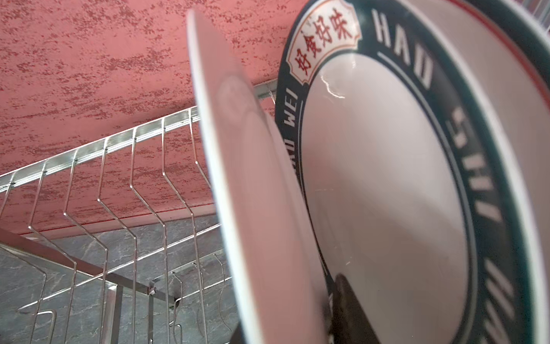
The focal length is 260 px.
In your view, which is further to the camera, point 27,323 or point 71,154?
point 27,323

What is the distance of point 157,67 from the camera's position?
1.013ft

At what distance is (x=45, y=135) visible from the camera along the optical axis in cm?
39.2

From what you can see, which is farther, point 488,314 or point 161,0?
point 161,0

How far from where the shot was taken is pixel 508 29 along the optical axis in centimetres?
6.0

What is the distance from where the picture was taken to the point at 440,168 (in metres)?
0.07

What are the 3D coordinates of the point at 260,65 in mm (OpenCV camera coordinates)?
(-16, -123, 312)

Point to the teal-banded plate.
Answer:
(385, 208)

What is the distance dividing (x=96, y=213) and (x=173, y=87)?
39.1 cm

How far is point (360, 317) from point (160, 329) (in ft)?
1.57

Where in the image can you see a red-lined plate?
(524, 112)

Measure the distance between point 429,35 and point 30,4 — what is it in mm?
349

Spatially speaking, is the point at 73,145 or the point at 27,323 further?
the point at 27,323

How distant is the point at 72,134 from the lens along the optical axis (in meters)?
0.39

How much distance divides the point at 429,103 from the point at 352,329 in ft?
0.20

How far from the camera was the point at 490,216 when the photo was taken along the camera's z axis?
0.06 metres

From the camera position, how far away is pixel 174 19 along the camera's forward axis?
0.27m

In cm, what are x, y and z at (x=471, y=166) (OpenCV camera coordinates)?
(5.1, -0.1, 6.2)

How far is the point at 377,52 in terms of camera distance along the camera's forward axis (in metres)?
0.08
